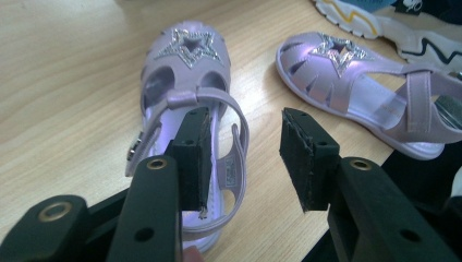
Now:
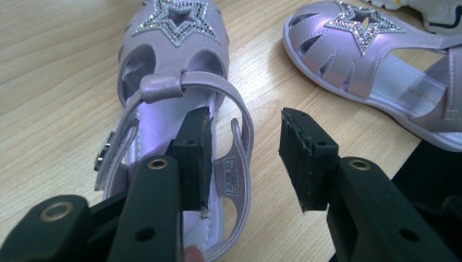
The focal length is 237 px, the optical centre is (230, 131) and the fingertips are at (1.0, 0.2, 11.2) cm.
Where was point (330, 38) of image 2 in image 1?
[313, 63]
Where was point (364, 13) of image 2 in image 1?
[341, 44]
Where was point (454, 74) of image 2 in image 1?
[411, 94]
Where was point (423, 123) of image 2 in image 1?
[393, 135]
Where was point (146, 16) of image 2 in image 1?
[165, 44]
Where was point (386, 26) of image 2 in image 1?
[358, 55]
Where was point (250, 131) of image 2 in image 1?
[247, 134]
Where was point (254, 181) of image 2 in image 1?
[249, 180]
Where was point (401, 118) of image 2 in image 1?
[375, 130]
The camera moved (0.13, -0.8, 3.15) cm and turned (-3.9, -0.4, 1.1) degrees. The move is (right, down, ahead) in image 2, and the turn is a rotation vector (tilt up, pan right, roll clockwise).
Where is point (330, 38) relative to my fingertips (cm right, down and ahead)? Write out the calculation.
Match in image 1: (313, 63)
Lens distortion: small
With the camera's turn undone = (313, 63) rotated by (3.9, 0.4, -1.1) degrees = (315, 43)
Shift in x = 315 - 330 = -15 px
Pixels from centre = 315 - 230 = 85 px
Depth = (focal length · move right - pixels from centre · move ahead) / shift = (237 · 0.13 - 85 · 3.15) / (-15) = (30.81 - 267.75) / (-15) = -236.94 / (-15) = 15.8 cm
Right of the camera = (x - centre x) · depth / focal length = (330 - 230) · 15.8 / 237 = 6.7 cm
Down from the camera = (y - centre y) · depth / focal length = (38 - 131) · 15.8 / 237 = -6.2 cm
Offset = (right, down, depth) - fingertips = (6.7, -6.2, 15.8) - (1.0, 0.2, 11.2) = (5.7, -6.4, 4.6) cm
Between the fingers? no
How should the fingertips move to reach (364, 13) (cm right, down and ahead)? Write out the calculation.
Match in image 1: (341, 44)
Lens distortion: small
With the camera's turn undone = (341, 44) rotated by (3.9, 0.4, -1.1) degrees = (344, 23)
Shift in x = 344 - 364 = -20 px
Pixels from centre = 344 - 230 = 114 px
Depth = (focal length · move right - pixels from centre · move ahead) / shift = (237 · 0.13 - 114 · 3.15) / (-20) = (30.81 - 359.1) / (-20) = -328.29 / (-20) = 16.4 cm
Right of the camera = (x - centre x) · depth / focal length = (364 - 230) · 16.4 / 237 = 9.3 cm
Down from the camera = (y - centre y) · depth / focal length = (13 - 131) · 16.4 / 237 = -8.2 cm
Offset = (right, down, depth) - fingertips = (9.3, -8.2, 16.4) - (1.0, 0.2, 11.2) = (8.3, -8.4, 5.2) cm
Between the fingers? no
